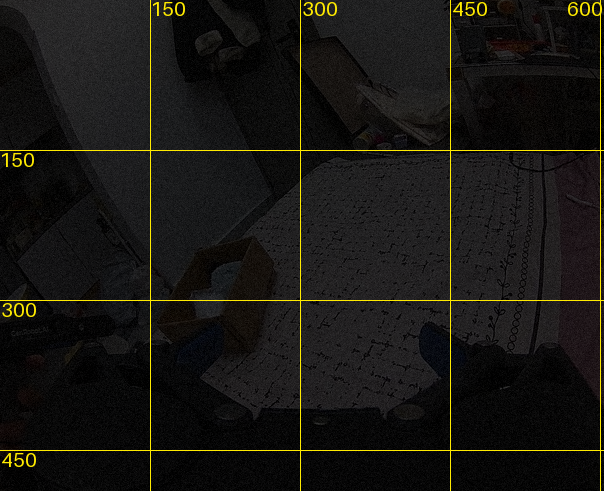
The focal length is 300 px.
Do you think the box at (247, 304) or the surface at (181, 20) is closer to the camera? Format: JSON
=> {"estimate": "box at (247, 304)"}
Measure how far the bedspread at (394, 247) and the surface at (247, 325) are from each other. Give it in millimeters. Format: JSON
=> {"estimate_mm": 279}
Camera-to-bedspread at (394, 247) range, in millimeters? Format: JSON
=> {"estimate_mm": 512}
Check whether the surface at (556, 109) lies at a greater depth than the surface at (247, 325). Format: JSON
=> {"estimate": true}
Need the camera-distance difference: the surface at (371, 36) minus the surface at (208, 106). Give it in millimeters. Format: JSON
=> {"estimate_mm": -609}
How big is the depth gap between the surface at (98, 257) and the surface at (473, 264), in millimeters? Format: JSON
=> {"estimate_mm": 1852}
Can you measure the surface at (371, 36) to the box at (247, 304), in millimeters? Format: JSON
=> {"estimate_mm": 1160}
